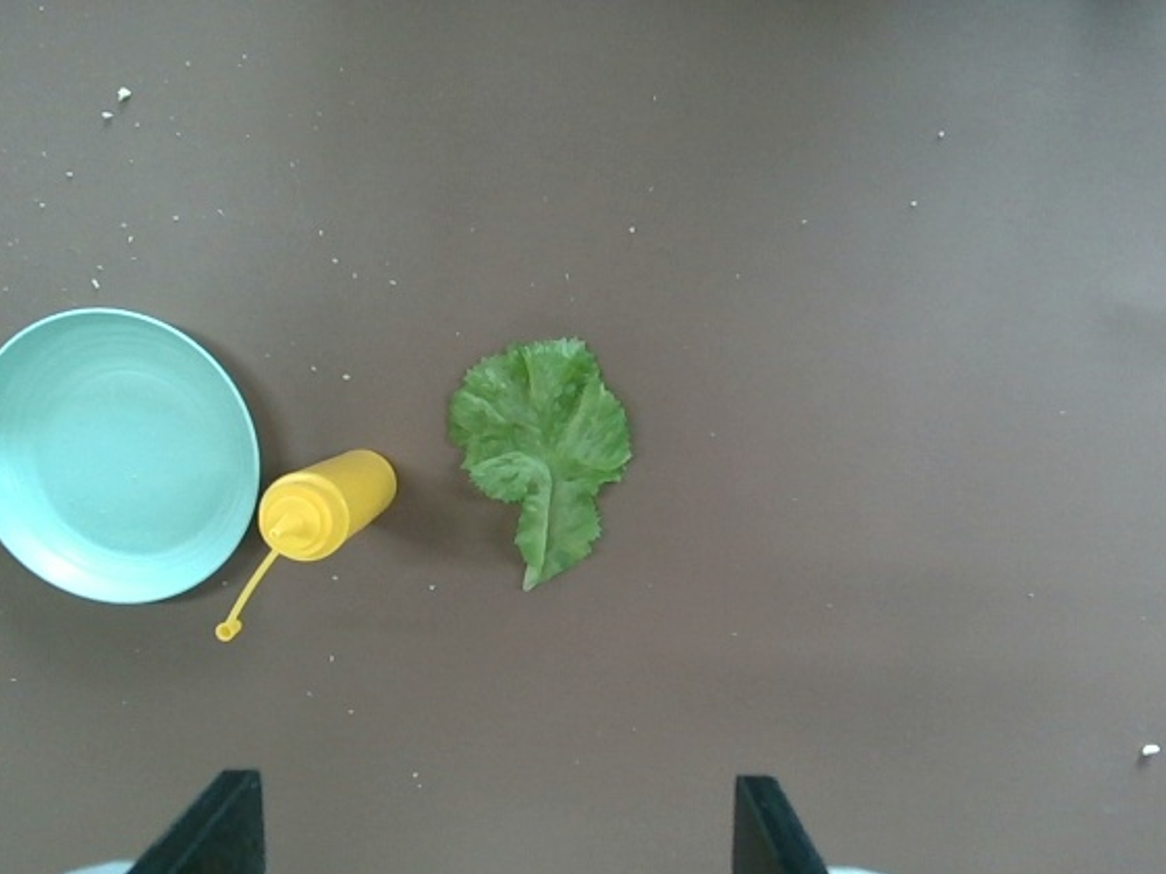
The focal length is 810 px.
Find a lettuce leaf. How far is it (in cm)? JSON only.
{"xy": [538, 426], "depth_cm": 54.4}
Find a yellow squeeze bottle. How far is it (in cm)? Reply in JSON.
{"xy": [316, 507], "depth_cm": 40.9}
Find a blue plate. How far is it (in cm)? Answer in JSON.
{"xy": [108, 434], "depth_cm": 55.1}
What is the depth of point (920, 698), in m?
0.58
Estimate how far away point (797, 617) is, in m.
0.57
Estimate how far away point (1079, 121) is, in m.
0.52
